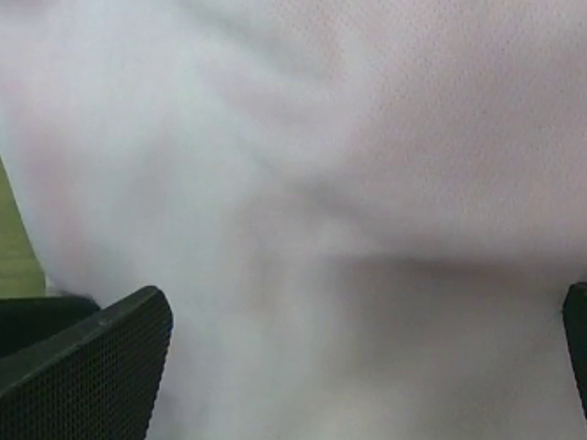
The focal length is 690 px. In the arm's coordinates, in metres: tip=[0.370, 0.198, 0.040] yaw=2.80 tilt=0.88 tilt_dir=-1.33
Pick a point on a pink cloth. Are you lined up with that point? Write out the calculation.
Pink cloth: at (349, 67)
Where the gripper would land if lowered vertically: (414, 281)
Offset right in the image ≈ -0.014 m
Offset up in the image ≈ 0.051 m
Image right, in the arm's axes = (cos(yaw), sin(yaw)) = (cos(2.80), sin(2.80)) = (-0.942, 0.335)
Image up, in the arm's axes = (-sin(yaw), cos(yaw)) = (-0.335, -0.942)
Move = offset right × image right + offset up × image up = -0.014 × (-0.942, 0.335) + 0.051 × (-0.335, -0.942) = (-0.004, -0.053) m
Target = tip + move = (0.370, 0.198) + (-0.004, -0.053) = (0.366, 0.145) m
Length of the move = √((-0.004)² + (-0.053)²) = 0.053 m
Lined up (within 0.02 m)? 0.053 ≥ 0.02, so no
